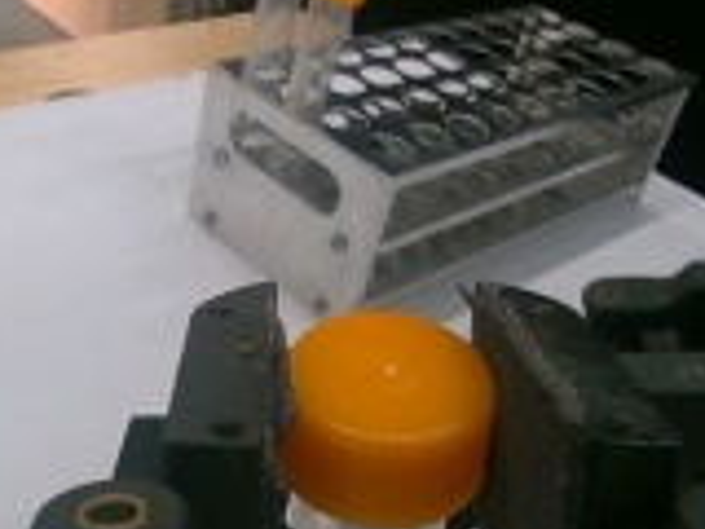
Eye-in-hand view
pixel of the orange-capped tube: (372, 465)
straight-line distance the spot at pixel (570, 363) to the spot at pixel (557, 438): 0.011m.
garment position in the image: Can't see any garment.
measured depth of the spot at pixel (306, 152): 0.375m.
